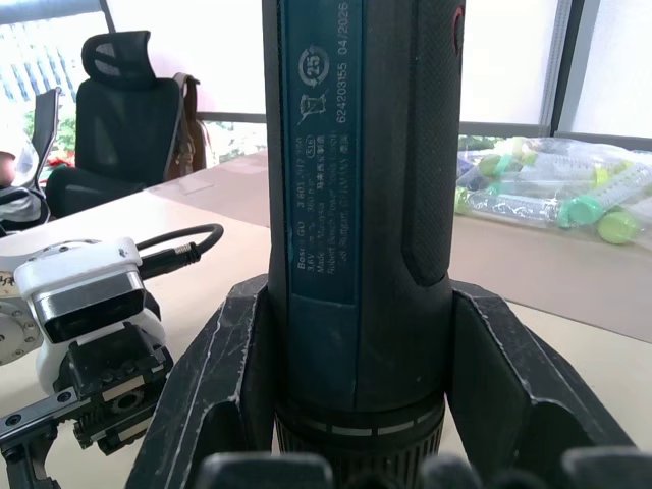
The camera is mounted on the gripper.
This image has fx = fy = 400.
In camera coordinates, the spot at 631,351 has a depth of 282 mm.
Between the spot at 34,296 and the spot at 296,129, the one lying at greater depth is the spot at 34,296.
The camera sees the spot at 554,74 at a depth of 765 mm.
